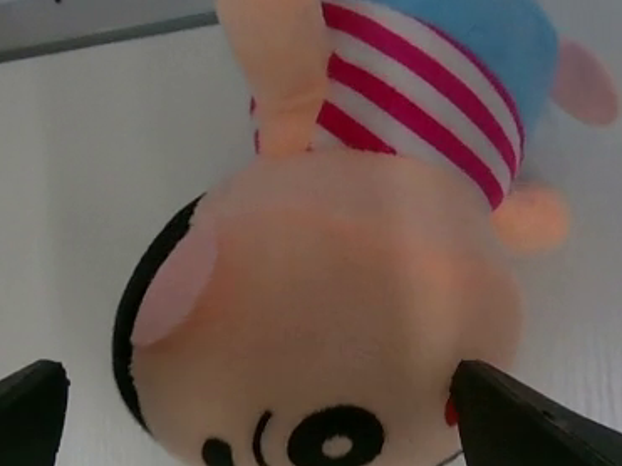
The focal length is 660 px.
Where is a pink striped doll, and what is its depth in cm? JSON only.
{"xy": [302, 312], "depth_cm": 13.2}
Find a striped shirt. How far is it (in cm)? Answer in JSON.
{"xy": [411, 93], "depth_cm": 15.1}
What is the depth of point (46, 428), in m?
0.136
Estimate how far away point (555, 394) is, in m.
0.224
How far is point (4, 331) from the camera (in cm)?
27.7
